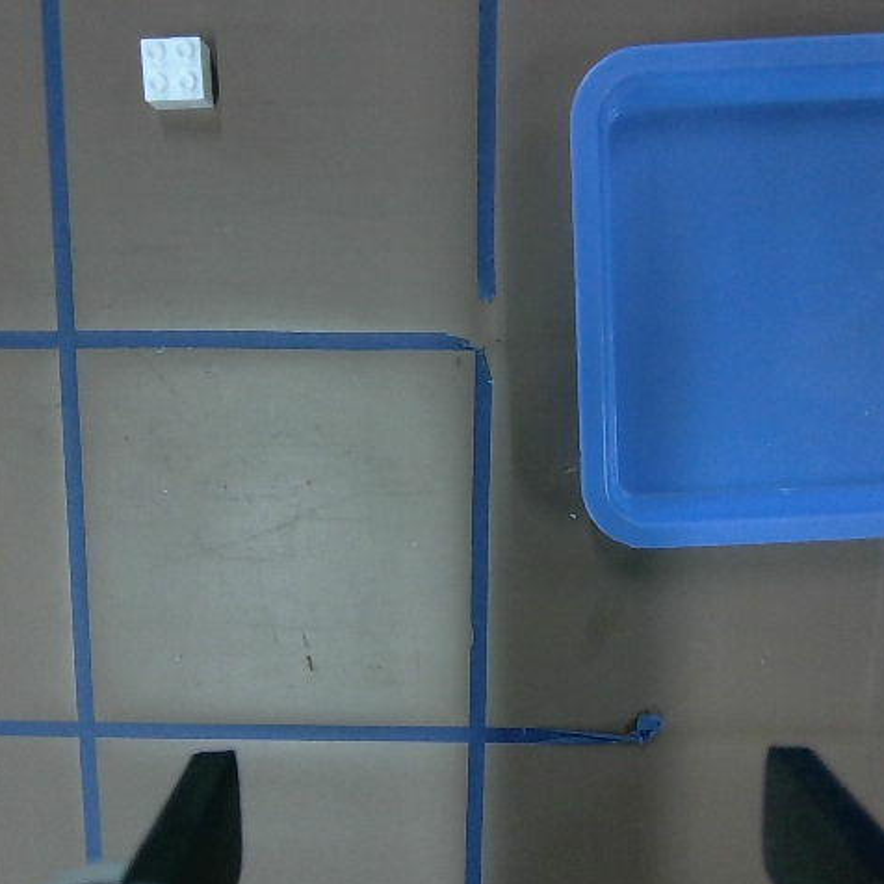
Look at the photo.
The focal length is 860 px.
Please find the distance between the block and the gripper's fingertips. (in millimetres) Don't use digits.
Answer:
Four hundred thirty millimetres.
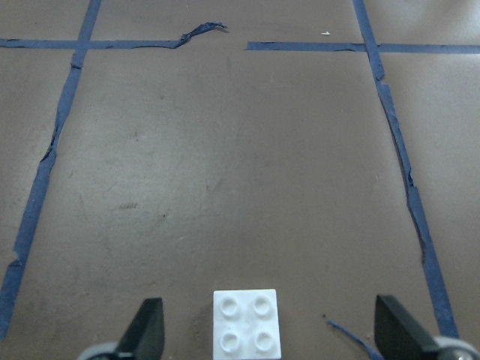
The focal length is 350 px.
Please find the distance between the block and the gripper's fingertips. (in millimetres) Don't use digits.
Answer:
Sixteen millimetres.
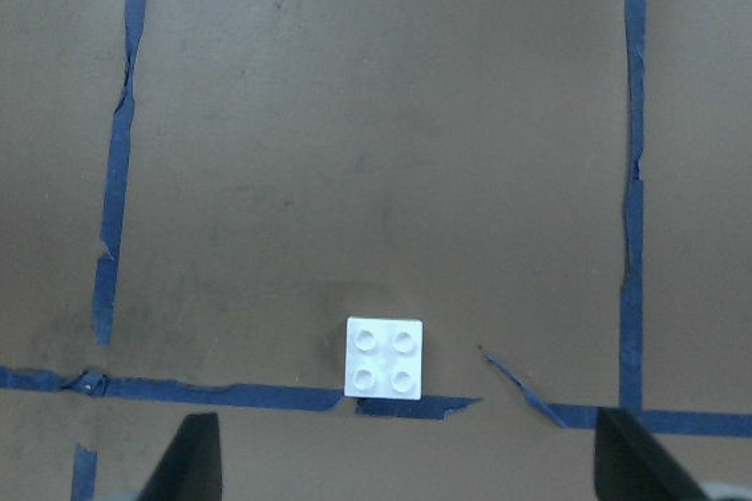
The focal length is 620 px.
Please find the distance between the block seen at <384, 346> and the gripper's fingertips. (in millimetres) Don't use digits.
Answer:
Ninety-seven millimetres.
